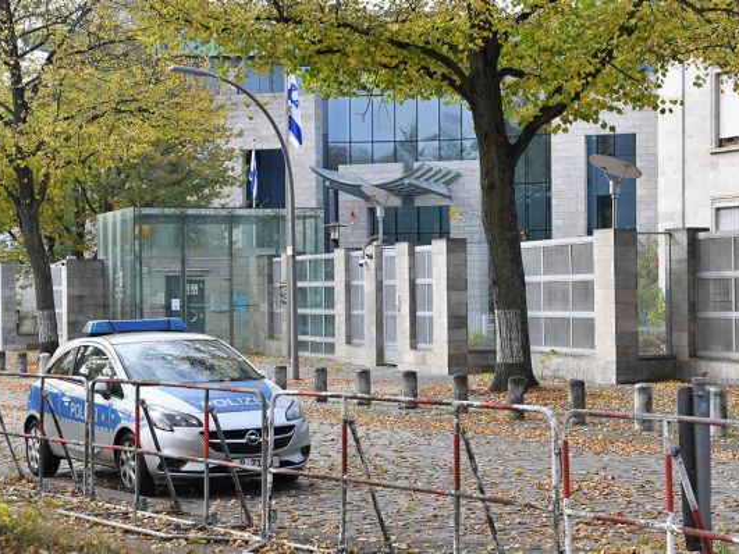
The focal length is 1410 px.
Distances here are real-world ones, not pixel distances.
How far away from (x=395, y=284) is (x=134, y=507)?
2061 cm

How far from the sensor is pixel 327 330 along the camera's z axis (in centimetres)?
3744

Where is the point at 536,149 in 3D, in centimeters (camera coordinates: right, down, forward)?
(797, -608, 6714)

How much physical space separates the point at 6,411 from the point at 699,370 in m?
14.4

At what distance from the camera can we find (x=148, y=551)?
1011 cm

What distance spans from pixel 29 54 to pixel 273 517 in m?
25.7

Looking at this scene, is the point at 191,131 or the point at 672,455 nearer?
the point at 672,455

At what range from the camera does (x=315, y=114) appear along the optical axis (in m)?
67.9

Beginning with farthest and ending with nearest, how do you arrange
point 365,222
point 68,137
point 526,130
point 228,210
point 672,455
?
1. point 365,222
2. point 228,210
3. point 68,137
4. point 526,130
5. point 672,455

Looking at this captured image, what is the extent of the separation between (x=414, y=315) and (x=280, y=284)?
9.52 m

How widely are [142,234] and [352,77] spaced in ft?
54.6

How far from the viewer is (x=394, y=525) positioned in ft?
35.9

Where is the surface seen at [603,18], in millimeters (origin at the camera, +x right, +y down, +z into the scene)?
(3652, -4033, 21974)

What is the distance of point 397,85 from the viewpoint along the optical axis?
24.3 meters

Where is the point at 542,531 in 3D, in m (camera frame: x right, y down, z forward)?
(1.28, 1.88, 10.42)

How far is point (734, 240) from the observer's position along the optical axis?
24791 mm

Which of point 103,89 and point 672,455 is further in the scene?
point 103,89

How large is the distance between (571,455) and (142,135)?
1988 centimetres

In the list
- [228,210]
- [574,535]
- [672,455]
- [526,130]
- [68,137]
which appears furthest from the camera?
[228,210]

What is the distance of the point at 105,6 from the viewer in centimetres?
3221

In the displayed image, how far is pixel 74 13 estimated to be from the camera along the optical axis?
32584mm

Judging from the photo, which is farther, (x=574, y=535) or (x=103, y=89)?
(x=103, y=89)

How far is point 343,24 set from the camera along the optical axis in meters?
22.2
